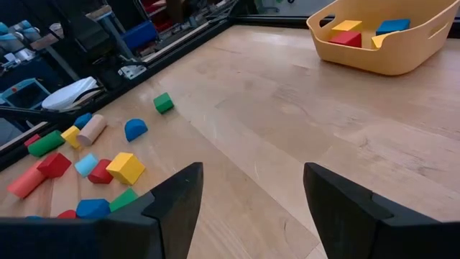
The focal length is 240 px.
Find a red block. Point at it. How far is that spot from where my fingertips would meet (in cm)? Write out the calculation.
Where the fingertips would meet: pixel (253, 170), depth ≈ 10.9 cm
Red block: pixel (99, 176), depth ≈ 32.3 cm
Ahead = object depth - fingertip depth = 32.3 - 10.9 = 21.4 cm
Right of the fingertips ≈ -19.3 cm
Down from the fingertips ≈ 4.5 cm
Straight-line distance = √(ahead² + right² + down²) = √(21.4² + (-19.3)² + 4.5²) = 29.2 cm
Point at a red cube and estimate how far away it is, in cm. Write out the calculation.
Position in the image: (347, 38)
Opposite edges: (335, 36), (360, 40)
Apparent size = √((360 - 335)² + (40 - 36)²) = 25 px
Actual size ≈ 3.3 cm
Distance from the camera = focal length × actual size / apparent size = 240 × 3.3 / 25 = 31.7 cm
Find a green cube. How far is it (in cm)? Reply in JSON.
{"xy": [123, 198], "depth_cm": 25.9}
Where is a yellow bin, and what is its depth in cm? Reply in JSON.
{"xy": [410, 46], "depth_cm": 24.3}
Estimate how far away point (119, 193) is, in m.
0.304
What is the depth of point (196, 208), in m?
0.094
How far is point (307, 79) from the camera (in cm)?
33.7
